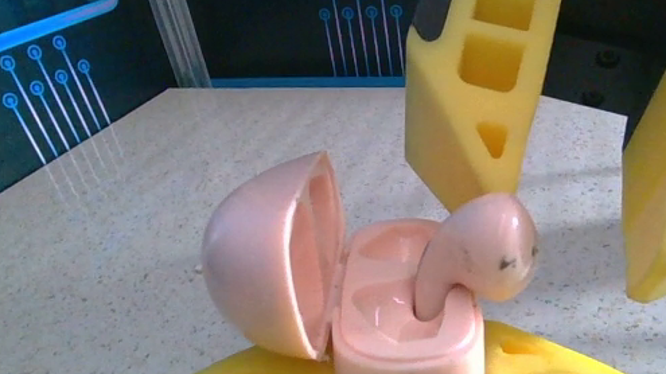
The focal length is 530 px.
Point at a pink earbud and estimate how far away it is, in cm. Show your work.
Position in the image: (493, 248)
Edge pixels: (418, 267), (535, 237)
Span in the image = √((535 − 418)² + (267 − 237)²) = 121 px
Actual span ≈ 1.7 cm
Depth = focal length × actual span / span in the image = 530 × 1.7 / 121 = 7.4 cm
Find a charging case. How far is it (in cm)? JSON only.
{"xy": [405, 362], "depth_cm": 6.0}
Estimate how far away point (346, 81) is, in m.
0.795
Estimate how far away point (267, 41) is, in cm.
81.3
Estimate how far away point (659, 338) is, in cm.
31.8
